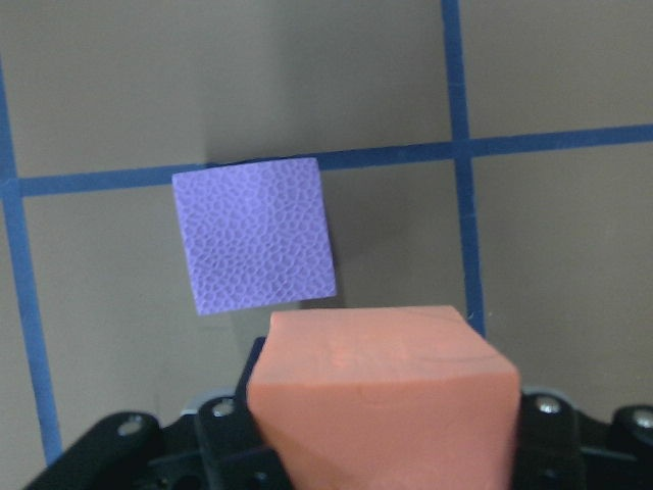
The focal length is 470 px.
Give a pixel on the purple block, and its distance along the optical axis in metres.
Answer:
(255, 236), 0.204 metres

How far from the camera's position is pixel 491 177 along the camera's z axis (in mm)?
241

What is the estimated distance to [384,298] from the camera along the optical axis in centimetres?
24.0

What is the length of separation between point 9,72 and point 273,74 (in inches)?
4.96

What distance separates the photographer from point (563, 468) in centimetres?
9.0

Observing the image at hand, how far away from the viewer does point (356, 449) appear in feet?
0.360

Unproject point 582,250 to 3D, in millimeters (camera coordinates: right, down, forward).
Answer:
(132, 3, 249)

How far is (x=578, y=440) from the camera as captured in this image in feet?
0.322

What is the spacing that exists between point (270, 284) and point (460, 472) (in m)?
0.117

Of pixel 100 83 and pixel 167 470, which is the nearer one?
pixel 167 470

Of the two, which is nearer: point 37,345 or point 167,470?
point 167,470

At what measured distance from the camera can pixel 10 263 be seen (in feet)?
0.754

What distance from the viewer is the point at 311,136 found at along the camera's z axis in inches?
9.12

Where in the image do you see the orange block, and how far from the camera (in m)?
(382, 393), 0.110 m

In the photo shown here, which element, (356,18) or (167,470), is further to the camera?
(356,18)

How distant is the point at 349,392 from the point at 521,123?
187mm

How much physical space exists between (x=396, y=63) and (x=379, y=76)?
0.035 ft

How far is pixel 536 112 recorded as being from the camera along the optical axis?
241 millimetres

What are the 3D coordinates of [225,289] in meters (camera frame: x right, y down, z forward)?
(-0.046, 0.020, 0.205)
